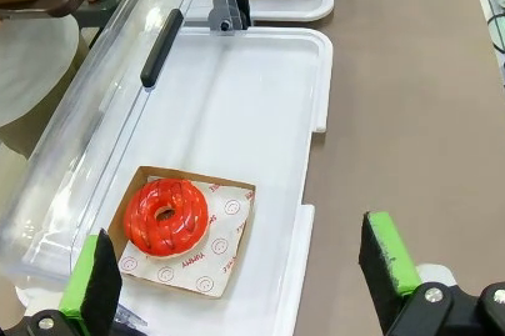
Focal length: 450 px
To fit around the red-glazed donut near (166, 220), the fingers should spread 9 cm.
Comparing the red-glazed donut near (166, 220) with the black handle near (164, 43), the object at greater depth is the red-glazed donut.
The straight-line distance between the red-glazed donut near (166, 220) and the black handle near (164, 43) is 19 cm.
